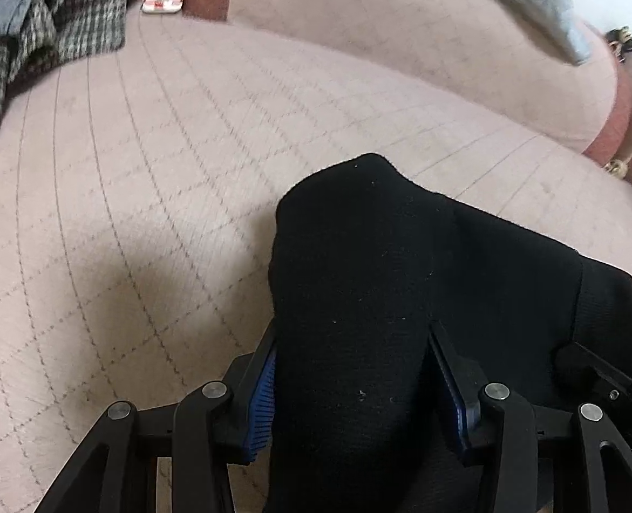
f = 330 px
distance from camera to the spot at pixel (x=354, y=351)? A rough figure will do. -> Approximately 3 in
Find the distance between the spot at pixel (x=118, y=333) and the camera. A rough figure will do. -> Approximately 5 in
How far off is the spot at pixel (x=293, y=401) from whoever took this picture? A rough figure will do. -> Approximately 3 in
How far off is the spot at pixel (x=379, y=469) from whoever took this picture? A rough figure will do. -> Approximately 3 in
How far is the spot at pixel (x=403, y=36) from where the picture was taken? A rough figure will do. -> Approximately 14 in
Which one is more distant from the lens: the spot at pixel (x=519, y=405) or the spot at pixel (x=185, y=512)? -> The spot at pixel (x=519, y=405)
